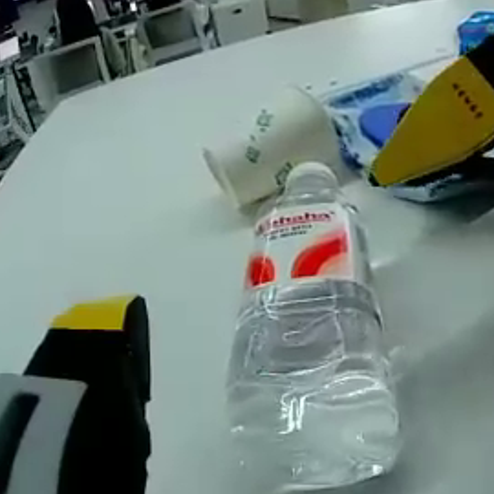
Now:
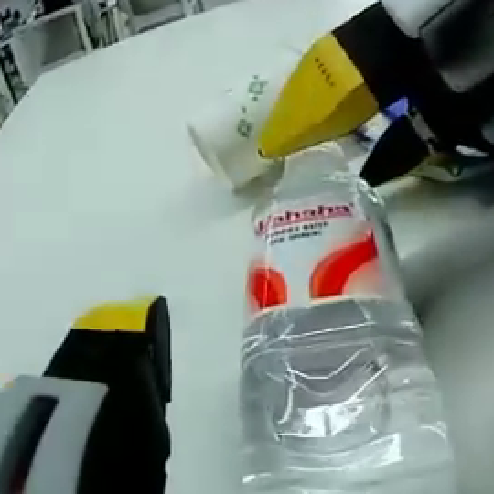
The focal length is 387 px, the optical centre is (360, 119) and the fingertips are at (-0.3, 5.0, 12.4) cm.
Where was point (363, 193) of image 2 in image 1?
[343, 205]
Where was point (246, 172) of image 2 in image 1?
[252, 193]
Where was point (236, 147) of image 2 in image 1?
[245, 171]
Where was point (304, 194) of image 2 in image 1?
[296, 205]
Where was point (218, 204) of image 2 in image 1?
[225, 220]
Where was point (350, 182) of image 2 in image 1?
[334, 196]
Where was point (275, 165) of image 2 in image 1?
[278, 187]
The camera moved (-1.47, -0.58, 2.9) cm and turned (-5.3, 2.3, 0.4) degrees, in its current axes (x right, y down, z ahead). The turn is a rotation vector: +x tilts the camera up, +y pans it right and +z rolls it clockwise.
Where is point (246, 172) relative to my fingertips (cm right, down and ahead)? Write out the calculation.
Same point in image 1: (252, 193)
Lens distortion: small
Corrected for the turn = (252, 193) rotated by (5.3, -2.3, -0.4) degrees = (237, 158)
Disparity in y = 158 - 172 = -14 px
Pixels from centre = 158 - 119 = 39 px
Depth = (focal length × move down - pixels from centre × move ahead) / disparity = (387 × (-0.58) - 39 × 2.9) / (-14) = (-224.46 - 113.1) / (-14) = -337.56 / (-14) = 24.1 cm
Right of the camera ≈ -7.4 cm
Down from the camera ≈ 3.4 cm
From the fingertips = (right, down, depth) - fingertips = (-7.4, 3.4, 24.1) - (-0.3, 5.0, 12.4) = (-7.1, -1.6, 11.7) cm
Between the fingers? no
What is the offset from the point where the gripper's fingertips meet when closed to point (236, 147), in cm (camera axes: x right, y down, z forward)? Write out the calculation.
Same point in image 1: (245, 171)
Lens distortion: too large to triangulate
Depth ≈ 22.7 cm
Right of the camera ≈ -7.6 cm
Down from the camera ≈ 1.7 cm
From the fingertips = (right, down, depth) - fingertips = (-7.6, 1.7, 22.7) - (-0.3, 5.0, 12.4) = (-7.3, -3.3, 10.3) cm
Between the fingers? no
